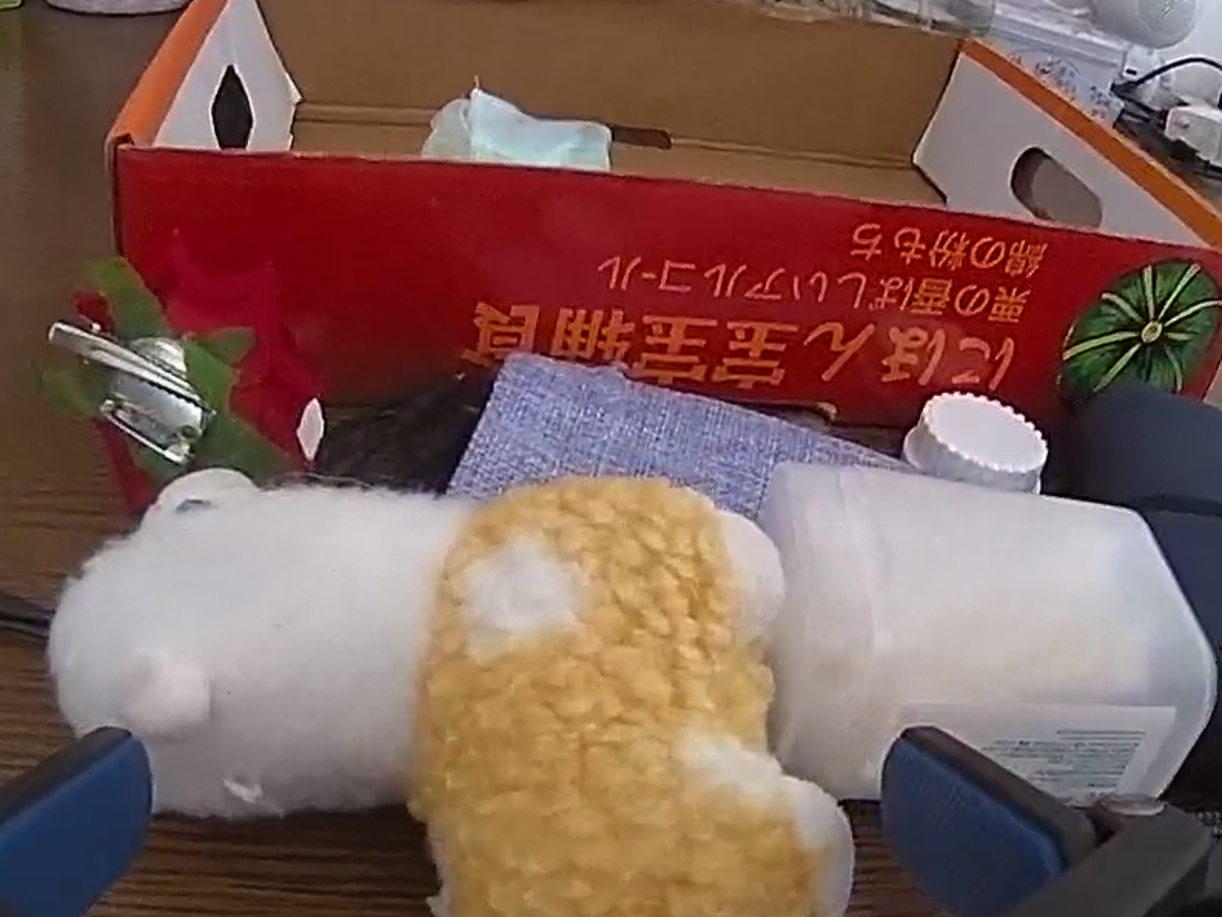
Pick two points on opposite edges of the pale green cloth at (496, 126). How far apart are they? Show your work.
True span ≈ 5.3 cm
Edges: (431, 120), (611, 138)
Apparent span = √((611 − 431)² + (138 − 120)²) = 181 px
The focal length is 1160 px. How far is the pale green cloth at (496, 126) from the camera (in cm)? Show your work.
Distance from the camera = focal length × true span ÷ apparent span = 1160 × 5.3 ÷ 181 = 34.0 cm
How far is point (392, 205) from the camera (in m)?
0.265
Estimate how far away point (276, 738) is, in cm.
16.9
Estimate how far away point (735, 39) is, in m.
0.475
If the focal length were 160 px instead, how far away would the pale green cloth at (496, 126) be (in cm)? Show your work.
Distance from the camera = focal length × true span ÷ apparent span = 160 × 5.3 ÷ 181 = 4.7 cm
